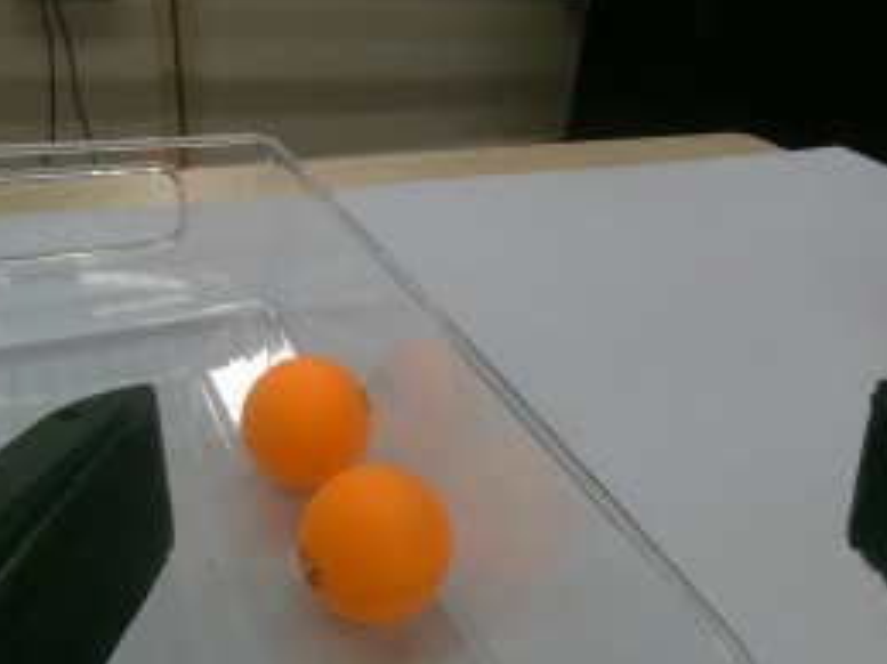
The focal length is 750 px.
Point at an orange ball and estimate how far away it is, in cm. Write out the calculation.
Location: (378, 535)
Endpoints: (375, 467), (375, 621)
Size in the image = 621 - 467 = 154 px
Actual size ≈ 3.8 cm
Depth = focal length × actual size / size in the image = 750 × 3.8 / 154 = 18.5 cm
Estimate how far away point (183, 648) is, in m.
0.19
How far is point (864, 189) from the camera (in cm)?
56.0
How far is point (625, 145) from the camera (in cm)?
65.2
